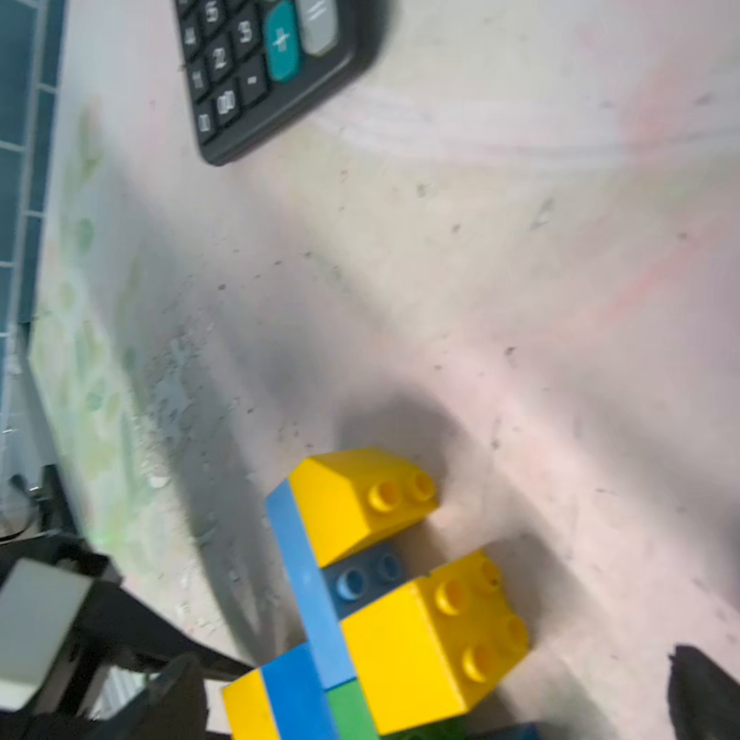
<question>For the calculator near column 279, row 28, give the up-or-down offset from the gripper's boresight in the wrist image. [cm]</question>
<answer>Up: 12.7 centimetres</answer>
<question>Fingertips to the yellow brick near column 438, row 639: how far? [cm]</question>
<answer>2.5 centimetres</answer>
<question>For the calculator near column 279, row 28, what's the left/right correction for the gripper? [cm]</question>
<answer>Left: 5.8 centimetres</answer>
